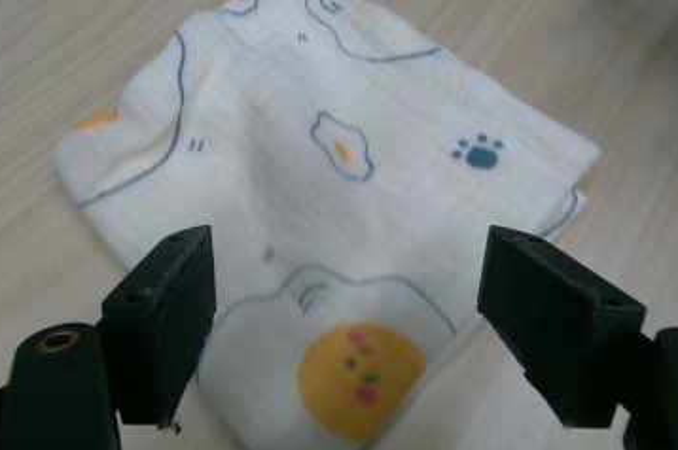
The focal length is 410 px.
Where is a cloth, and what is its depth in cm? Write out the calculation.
Location: (353, 146)
Endpoints: (154, 59), (461, 332)
Apparent size = sqrt((461 - 154)^2 + (332 - 59)^2) = 411 px
True size ≈ 15.9 cm
Distance from the camera = focal length * true size / apparent size = 410 * 15.9 / 411 = 15.9 cm
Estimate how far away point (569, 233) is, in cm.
14.8
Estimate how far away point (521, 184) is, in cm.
14.7
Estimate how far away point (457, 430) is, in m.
0.120
